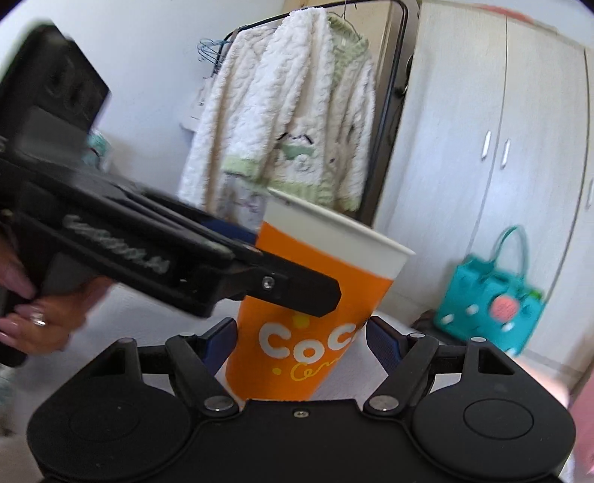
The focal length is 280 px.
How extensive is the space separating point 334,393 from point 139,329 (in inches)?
7.25

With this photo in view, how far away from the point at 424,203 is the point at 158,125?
48.93 inches

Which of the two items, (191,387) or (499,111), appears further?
(499,111)

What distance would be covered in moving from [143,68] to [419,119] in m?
1.220

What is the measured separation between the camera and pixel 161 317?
248mm

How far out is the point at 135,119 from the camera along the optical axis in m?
1.081

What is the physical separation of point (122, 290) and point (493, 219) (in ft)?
3.153

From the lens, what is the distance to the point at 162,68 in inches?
41.73

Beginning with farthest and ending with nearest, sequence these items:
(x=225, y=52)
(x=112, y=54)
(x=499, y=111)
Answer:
1. (x=225, y=52)
2. (x=112, y=54)
3. (x=499, y=111)

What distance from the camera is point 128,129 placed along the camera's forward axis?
107.3 cm

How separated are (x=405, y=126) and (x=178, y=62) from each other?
111.2 cm

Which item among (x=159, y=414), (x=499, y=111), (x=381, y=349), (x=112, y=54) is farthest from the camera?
(x=112, y=54)

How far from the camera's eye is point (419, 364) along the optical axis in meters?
0.073

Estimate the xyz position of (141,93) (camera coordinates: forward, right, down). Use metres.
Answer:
(1.047, -0.734, -0.717)

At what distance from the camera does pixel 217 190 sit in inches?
37.90

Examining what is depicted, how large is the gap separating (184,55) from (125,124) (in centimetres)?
45.2

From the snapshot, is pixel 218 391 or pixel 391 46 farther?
pixel 391 46

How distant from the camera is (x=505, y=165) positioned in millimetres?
697

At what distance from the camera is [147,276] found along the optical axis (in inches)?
2.81

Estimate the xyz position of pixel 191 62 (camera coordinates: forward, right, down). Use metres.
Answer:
(1.150, -0.535, -0.929)

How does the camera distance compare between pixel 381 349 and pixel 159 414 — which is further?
pixel 381 349

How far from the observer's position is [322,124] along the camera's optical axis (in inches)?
29.34

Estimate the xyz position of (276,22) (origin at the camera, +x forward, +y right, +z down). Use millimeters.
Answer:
(948, -91, -964)
